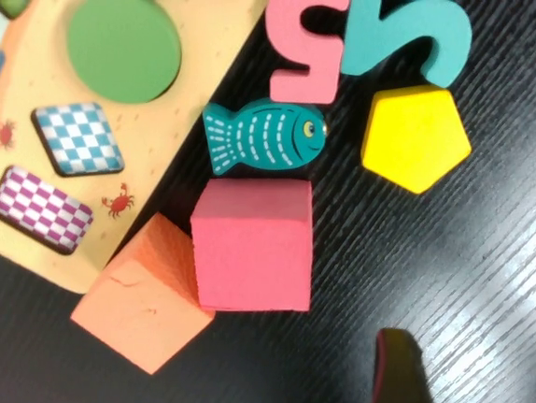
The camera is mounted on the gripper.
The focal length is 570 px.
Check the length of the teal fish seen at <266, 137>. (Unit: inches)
1.6 inches
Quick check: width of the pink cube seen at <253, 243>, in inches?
1.5 inches
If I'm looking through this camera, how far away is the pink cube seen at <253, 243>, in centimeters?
17.8 centimeters
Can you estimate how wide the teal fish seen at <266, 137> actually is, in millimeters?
23 millimeters
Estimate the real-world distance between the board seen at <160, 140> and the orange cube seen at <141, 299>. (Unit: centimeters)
5.4 centimeters
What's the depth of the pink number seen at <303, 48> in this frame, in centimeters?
17.5 centimeters
